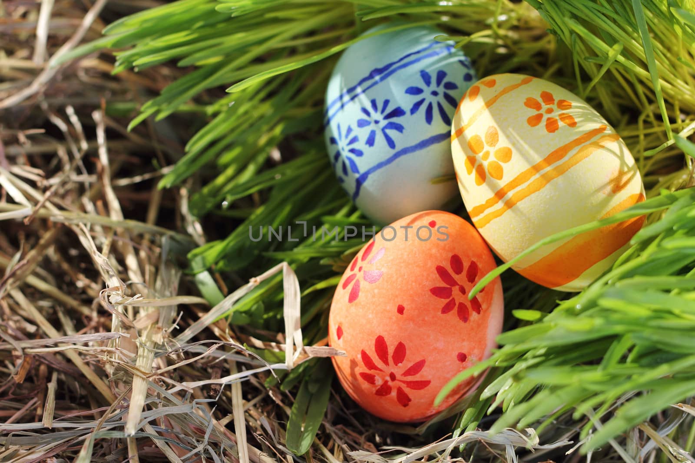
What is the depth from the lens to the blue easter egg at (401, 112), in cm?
39.2
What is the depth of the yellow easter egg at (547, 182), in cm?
37.1
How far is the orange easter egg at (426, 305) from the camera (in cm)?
37.6
